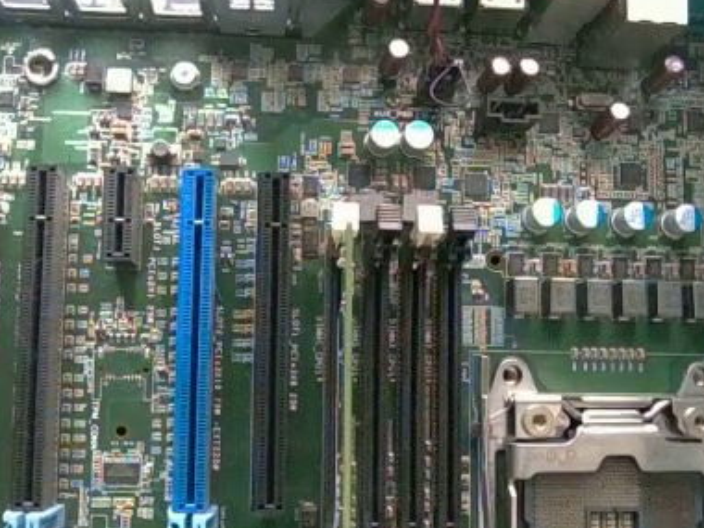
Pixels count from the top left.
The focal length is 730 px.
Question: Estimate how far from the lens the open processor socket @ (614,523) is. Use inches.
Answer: About 8.0 inches from the camera.

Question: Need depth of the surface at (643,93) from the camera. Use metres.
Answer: I'd estimate 0.227 metres.

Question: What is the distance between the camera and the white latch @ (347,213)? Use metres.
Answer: It's about 0.190 metres away.

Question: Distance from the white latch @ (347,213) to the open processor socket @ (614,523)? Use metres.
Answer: About 0.114 metres apart.

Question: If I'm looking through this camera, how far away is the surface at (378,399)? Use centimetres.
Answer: Looks like 20.0 centimetres.

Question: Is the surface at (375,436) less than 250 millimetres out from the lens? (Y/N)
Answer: Y

